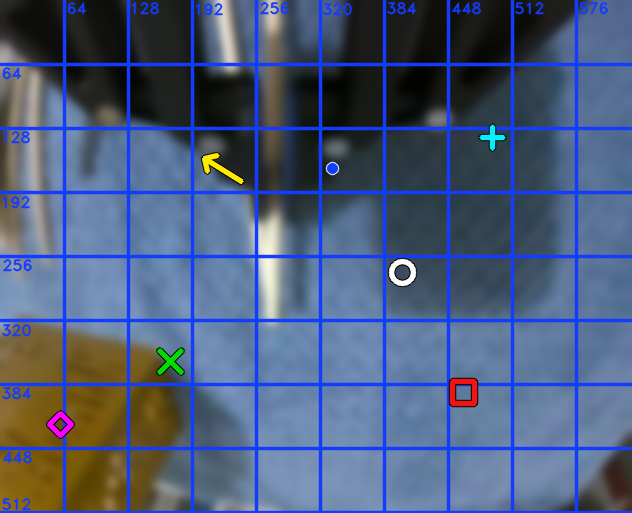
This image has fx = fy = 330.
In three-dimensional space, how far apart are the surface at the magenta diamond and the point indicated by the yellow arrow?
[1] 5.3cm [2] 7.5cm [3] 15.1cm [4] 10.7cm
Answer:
[3]
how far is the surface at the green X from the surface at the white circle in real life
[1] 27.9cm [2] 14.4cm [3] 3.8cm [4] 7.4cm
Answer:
[2]
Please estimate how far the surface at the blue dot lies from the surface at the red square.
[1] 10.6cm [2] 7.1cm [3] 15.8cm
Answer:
[3]
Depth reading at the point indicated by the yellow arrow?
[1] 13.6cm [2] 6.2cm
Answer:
[1]
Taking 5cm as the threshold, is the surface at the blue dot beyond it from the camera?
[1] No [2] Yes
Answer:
[2]
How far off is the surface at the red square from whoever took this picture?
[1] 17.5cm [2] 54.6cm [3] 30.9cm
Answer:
[1]
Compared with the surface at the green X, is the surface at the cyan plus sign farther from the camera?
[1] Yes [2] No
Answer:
[2]
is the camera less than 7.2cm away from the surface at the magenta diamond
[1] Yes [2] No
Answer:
[2]
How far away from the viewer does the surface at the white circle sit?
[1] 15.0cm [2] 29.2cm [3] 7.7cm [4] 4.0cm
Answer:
[1]
